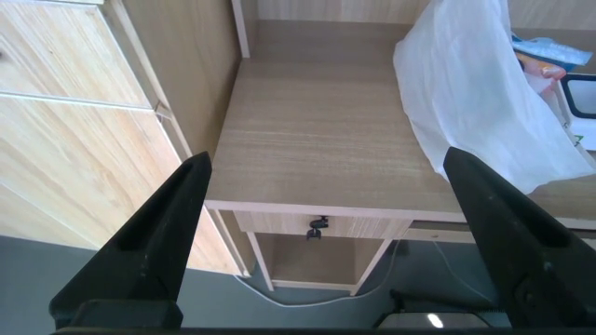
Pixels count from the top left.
Q1. How far does the camera sit from the bag @ 484,102?
1: 0.186 metres
2: 0.383 metres
3: 0.267 metres
4: 0.550 metres
A1. 2

Q2. depth from camera for the surface at 403,319
1: 0.997 metres
2: 1.467 metres
3: 0.678 metres
4: 2.157 metres
A2. 1

Q3. how much farther is the surface at 558,86 compared to the surface at 126,299
1: 0.415 metres
2: 0.275 metres
A3. 1

Q4. Calculate the distance from the surface at 254,65 to the bag @ 484,102.
1: 0.404 metres
2: 0.261 metres
A4. 1

Q5. Out of the surface at 237,168 and the surface at 254,65, which is closer in?
1: the surface at 237,168
2: the surface at 254,65
A5. 1

Q6. Report the point-to-point distance between the surface at 126,299 and the surface at 558,86.
1: 0.635 metres
2: 0.387 metres
A6. 1

Q7. What's the camera's distance to the surface at 288,176?
1: 0.253 metres
2: 0.453 metres
A7. 2

Q8. Is the separation between the surface at 440,184 and the camera under 0.2 metres?
1: Yes
2: No
A8. 2

